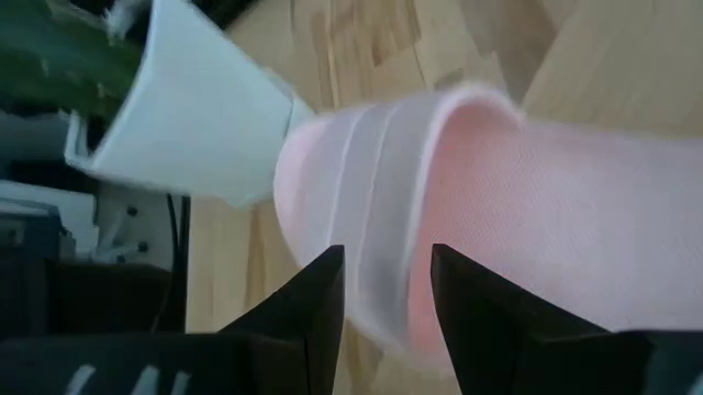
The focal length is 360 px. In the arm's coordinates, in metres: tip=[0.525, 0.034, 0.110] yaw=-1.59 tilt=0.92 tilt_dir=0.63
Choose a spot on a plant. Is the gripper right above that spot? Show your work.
Plant: at (55, 60)
Where the gripper would land: (415, 263)
Error right in the image ≈ -0.177 m
Error up in the image ≈ 0.121 m
Image right, in the arm's axes = (cos(yaw), sin(yaw)) = (cos(-1.59), sin(-1.59)) = (-0.019, -1.000)
Image up, in the arm's axes = (-sin(yaw), cos(yaw)) = (1.000, -0.019)
Move = error right * image right + error up * image up = -0.177 * (-0.019, -1.000) + 0.121 * (1.000, -0.019) = (0.124, 0.175) m
New position = tip + move = (0.525, 0.034) + (0.124, 0.175) = (0.649, 0.209) m
Length of the move = sqrt(0.124^2 + 0.175^2) = 0.214 m
Lined up (within 0.02 m)? 0.214 >= 0.02, so no
